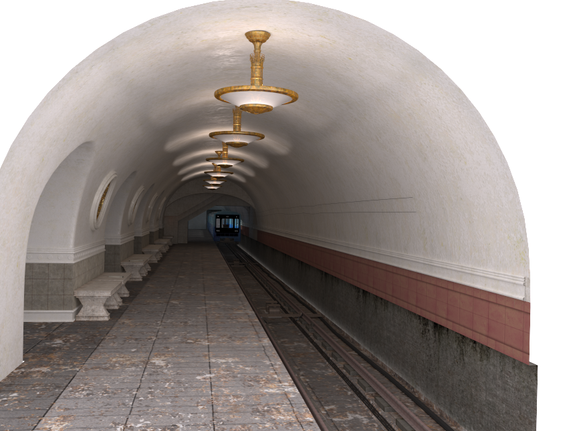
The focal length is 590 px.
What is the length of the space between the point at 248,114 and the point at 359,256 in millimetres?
3899

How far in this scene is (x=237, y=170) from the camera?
87.4ft

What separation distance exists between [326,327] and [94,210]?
704 cm

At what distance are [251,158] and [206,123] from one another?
6680 millimetres

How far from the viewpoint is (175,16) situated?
19.6ft

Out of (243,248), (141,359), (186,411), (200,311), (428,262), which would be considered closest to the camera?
(186,411)

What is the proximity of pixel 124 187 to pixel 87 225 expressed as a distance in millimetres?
4557

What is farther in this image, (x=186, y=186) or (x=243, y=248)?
(x=243, y=248)

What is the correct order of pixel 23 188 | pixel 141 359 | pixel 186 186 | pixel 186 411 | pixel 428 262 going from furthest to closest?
pixel 186 186 > pixel 428 262 > pixel 141 359 > pixel 23 188 > pixel 186 411

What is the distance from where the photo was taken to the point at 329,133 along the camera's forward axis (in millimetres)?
11317

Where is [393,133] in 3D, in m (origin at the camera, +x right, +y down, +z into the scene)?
(1.55, -1.21, 8.72)

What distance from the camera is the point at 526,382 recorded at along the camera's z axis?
6.58 metres

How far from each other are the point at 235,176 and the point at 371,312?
18593 mm

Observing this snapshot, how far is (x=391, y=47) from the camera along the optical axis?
21.1ft

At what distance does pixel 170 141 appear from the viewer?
47.5 feet

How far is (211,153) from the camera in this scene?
825 inches

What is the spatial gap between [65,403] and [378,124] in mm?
5768

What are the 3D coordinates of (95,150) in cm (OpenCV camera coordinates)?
(-295, -100, 908)

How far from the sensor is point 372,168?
35.0 ft

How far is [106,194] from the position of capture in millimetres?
11923

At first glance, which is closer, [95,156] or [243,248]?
[95,156]

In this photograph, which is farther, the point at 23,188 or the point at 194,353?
the point at 194,353

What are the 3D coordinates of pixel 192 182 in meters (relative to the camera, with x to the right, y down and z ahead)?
(-5.50, -1.94, 34.38)
